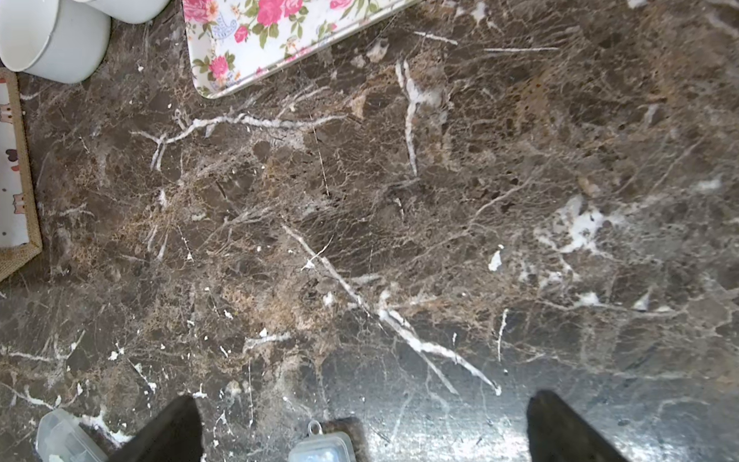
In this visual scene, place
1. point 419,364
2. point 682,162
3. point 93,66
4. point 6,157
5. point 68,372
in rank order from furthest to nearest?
point 6,157
point 68,372
point 93,66
point 419,364
point 682,162

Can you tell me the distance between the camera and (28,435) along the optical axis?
16.15 inches

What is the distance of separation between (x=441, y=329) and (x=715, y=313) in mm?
129

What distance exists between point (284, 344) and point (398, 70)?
19.4 cm

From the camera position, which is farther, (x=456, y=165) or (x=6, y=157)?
(x=6, y=157)

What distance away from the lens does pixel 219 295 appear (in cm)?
30.0

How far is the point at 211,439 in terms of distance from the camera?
0.995ft

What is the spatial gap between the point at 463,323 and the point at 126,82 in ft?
1.201

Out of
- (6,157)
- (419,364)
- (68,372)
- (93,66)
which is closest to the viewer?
(419,364)

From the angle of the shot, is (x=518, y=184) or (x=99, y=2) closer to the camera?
(x=518, y=184)

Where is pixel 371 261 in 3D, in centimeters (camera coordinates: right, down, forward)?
(0.1, 1.8, 24.7)

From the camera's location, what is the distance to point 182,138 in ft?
1.040

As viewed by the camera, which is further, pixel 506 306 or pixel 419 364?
pixel 419 364

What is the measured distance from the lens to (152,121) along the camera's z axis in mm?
332

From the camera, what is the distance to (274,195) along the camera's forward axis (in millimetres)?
278

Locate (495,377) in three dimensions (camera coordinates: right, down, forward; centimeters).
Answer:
(7.1, 7.6, 21.8)

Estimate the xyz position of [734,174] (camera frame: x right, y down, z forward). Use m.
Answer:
(0.169, -0.025, 0.174)

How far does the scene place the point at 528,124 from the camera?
20.8cm

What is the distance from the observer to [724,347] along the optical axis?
0.177m

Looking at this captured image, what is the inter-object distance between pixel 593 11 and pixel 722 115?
77mm

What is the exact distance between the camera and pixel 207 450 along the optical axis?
30.5 cm

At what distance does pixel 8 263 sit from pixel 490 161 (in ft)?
1.637

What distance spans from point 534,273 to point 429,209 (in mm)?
67
